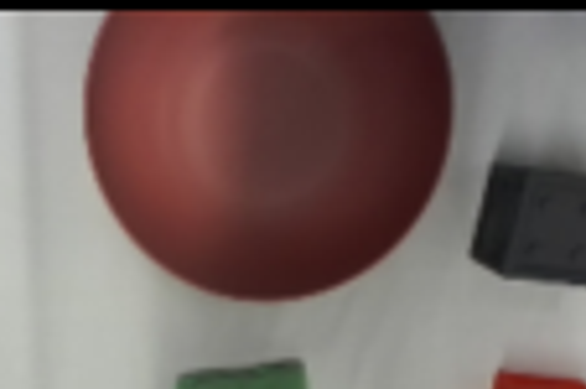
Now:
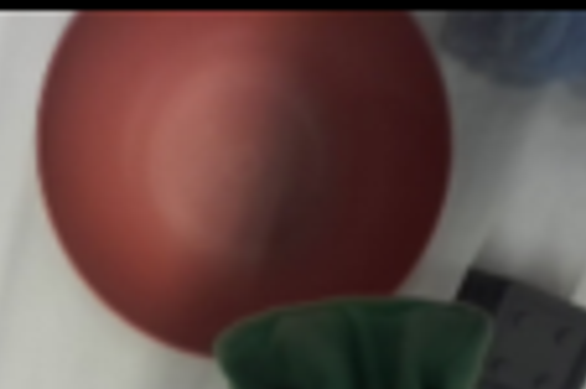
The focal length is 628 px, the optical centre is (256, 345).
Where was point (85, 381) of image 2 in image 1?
[176, 341]
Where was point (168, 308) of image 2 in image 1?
[234, 264]
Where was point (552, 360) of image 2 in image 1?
[582, 232]
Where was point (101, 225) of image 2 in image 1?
[160, 207]
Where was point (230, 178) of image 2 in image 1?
[260, 136]
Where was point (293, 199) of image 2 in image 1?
[319, 141]
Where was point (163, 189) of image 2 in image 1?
[203, 161]
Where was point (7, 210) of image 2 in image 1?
[77, 211]
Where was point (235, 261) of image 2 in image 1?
[280, 209]
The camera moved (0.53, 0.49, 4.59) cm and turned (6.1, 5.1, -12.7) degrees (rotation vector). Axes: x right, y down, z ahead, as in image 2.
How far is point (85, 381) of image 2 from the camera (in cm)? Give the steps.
Match in image 1: (176, 341)
Lens distortion: small
Corrected for the turn = (176, 341) rotated by (-6.1, -5.1, 12.7) degrees = (114, 384)
Shift in x = 114 - 85 = 29 px
Pixels from centre = 114 - 256 = -142 px
Depth = (focal length · move right - pixels from centre · move ahead) / shift = (628 · 0.53 - (-142) · 4.59) / 29 = (332.84 - (-651.78)) / 29 = 984.62 / 29 = 34.0 cm
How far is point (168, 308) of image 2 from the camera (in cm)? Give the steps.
Match in image 1: (234, 264)
Lens distortion: small
Corrected for the turn = (234, 264) rotated by (-6.1, -5.1, 12.7) degrees = (190, 322)
Shift in x = 190 - 168 = 22 px
Pixels from centre = 190 - 256 = -66 px
Depth = (focal length · move right - pixels from centre · move ahead) / shift = (628 · 0.53 - (-66) · 4.59) / 22 = (332.84 - (-302.94)) / 22 = 635.78 / 22 = 28.9 cm
